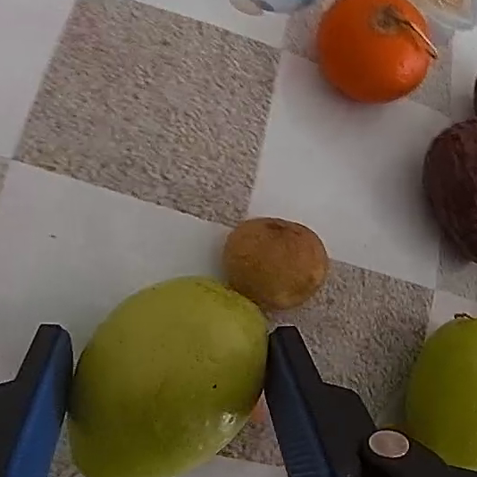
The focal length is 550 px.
In a left-right flipped copy of this picture, which side would the brown fruit @ [273, 260] be on relative to the green fruit @ [169, 377], left or right?

left

If I crop a thin strip at a time from the left side, which of the brown fruit @ [273, 260] or the green fruit @ [169, 377] stays in the picture longer?

the brown fruit

